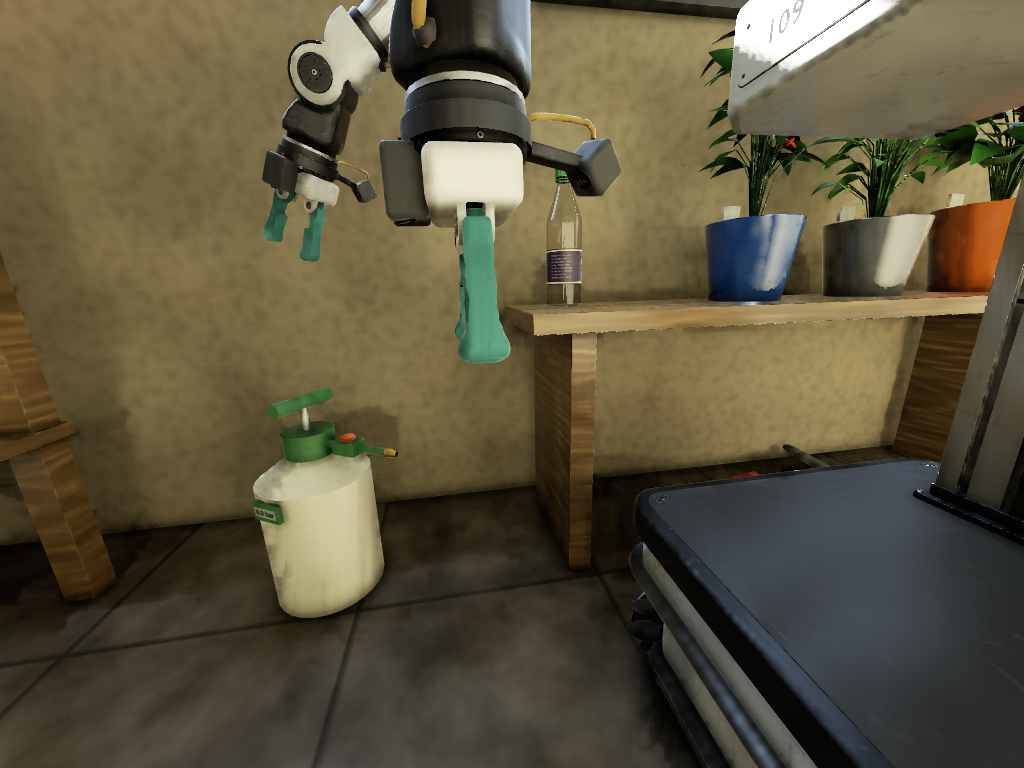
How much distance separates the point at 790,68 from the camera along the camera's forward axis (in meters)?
0.271

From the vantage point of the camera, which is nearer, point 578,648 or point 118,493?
point 578,648

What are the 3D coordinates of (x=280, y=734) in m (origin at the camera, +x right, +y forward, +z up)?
(-0.265, 0.425, -0.402)

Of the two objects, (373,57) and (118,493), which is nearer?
(373,57)

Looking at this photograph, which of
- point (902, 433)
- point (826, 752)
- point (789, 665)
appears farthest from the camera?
point (902, 433)

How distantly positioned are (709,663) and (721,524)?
123mm

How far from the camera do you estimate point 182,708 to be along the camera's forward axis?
1.494 feet

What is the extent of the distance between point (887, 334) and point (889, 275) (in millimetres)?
449

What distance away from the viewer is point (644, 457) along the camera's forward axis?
0.975 m

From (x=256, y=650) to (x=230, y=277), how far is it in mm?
642

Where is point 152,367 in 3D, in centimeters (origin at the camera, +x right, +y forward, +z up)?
(-71.2, 73.5, 3.3)

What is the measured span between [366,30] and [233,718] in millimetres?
811

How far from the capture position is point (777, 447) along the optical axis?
103.9 cm

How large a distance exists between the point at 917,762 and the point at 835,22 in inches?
16.87

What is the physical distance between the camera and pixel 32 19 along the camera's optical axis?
1.928 ft

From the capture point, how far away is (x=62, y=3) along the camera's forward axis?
589 millimetres

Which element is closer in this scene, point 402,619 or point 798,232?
point 402,619

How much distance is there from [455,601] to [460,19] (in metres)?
0.675

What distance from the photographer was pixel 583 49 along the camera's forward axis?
28.46 inches

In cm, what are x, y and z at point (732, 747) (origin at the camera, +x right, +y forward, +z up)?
(18.2, 30.7, -30.1)

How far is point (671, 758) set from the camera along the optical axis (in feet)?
1.291

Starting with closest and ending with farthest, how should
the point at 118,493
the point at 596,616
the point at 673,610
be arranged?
1. the point at 673,610
2. the point at 596,616
3. the point at 118,493

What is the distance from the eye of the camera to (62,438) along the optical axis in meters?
0.592
